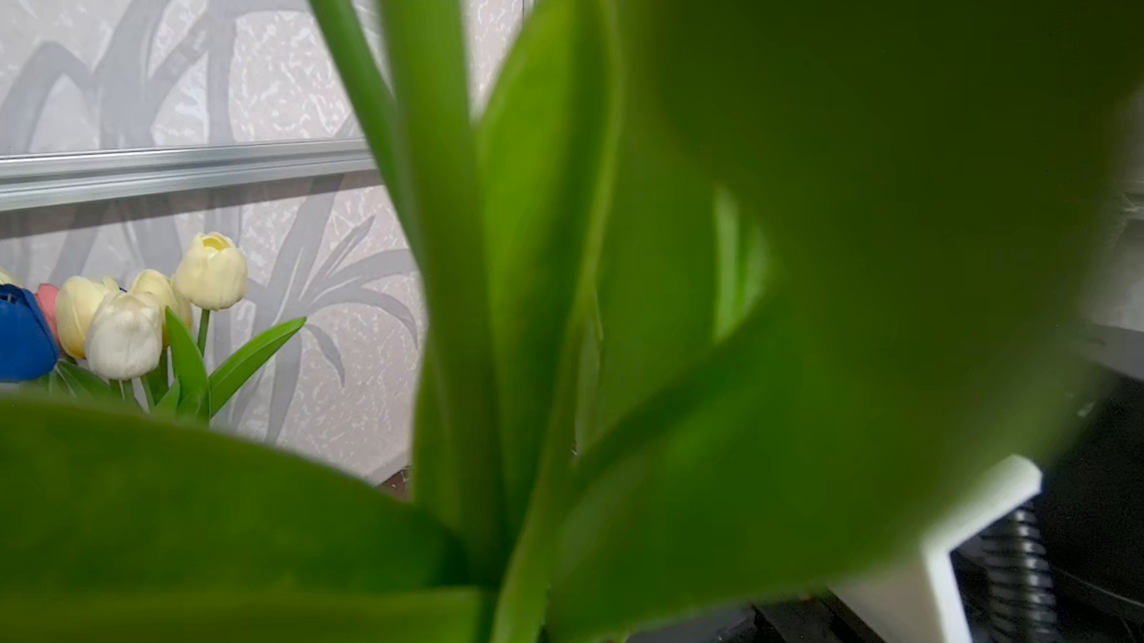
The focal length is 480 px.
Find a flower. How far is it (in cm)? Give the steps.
Pixel: (211, 275)
Edges: (198, 305), (231, 241)
Apparent span = √((231 - 198)² + (305 - 241)²) = 72 px
Physical span ≈ 4.1 cm
Depth = focal length · physical span / apparent span = 480 · 4.1 / 72 = 27.3 cm
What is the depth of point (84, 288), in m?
0.27
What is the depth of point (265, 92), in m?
0.46
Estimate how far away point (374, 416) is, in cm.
66.7
